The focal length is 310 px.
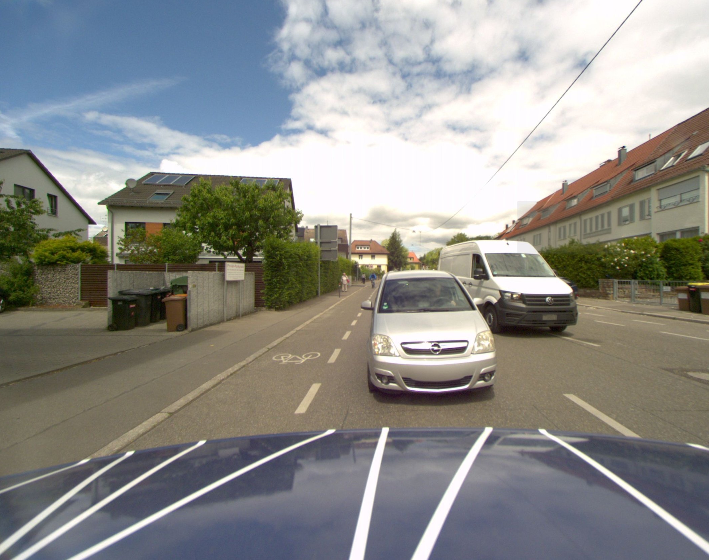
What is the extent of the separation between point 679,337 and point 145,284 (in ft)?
52.7

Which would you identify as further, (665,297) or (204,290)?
(665,297)

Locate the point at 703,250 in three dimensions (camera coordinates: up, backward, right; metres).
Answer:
(1.50, -13.97, 18.14)

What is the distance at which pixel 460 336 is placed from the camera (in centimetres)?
367

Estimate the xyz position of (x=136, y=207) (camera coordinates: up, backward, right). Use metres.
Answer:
(5.45, -24.75, -16.17)

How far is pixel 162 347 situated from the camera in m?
7.54

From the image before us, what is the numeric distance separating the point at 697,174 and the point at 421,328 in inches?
892

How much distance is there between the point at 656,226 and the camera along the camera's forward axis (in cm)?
1802

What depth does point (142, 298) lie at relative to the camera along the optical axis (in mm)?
9331

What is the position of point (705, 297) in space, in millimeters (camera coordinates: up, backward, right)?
(-600, -9189, 11958)

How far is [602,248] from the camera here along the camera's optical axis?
15270 millimetres

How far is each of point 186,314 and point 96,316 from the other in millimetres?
6932

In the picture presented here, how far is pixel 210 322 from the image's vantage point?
967 cm

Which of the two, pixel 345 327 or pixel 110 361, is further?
pixel 345 327

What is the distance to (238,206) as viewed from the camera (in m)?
13.4

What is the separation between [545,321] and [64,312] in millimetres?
17644

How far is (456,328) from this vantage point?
386cm

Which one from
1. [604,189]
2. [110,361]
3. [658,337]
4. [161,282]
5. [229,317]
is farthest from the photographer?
[604,189]

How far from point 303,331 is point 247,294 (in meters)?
3.76

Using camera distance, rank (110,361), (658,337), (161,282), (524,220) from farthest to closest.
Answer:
1. (524,220)
2. (161,282)
3. (658,337)
4. (110,361)

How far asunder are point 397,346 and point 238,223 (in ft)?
37.7

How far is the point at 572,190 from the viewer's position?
121 ft

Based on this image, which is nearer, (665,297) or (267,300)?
(267,300)
